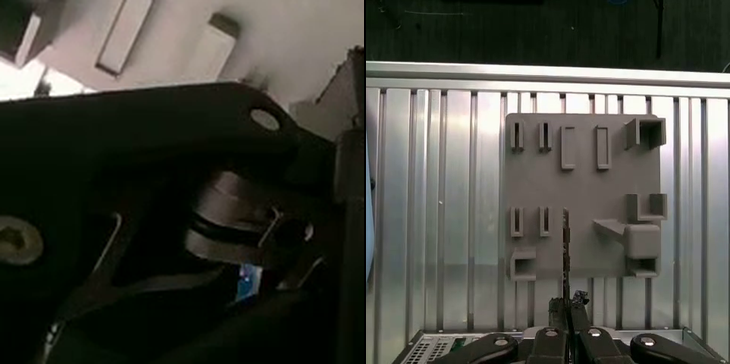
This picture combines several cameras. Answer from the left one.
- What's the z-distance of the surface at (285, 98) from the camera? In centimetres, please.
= 41.3
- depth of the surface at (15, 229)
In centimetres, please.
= 8.1
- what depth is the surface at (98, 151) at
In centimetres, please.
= 9.6
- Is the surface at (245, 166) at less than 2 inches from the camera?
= nope
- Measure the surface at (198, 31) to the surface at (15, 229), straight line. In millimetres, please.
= 333
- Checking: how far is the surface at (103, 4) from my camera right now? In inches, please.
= 16.0
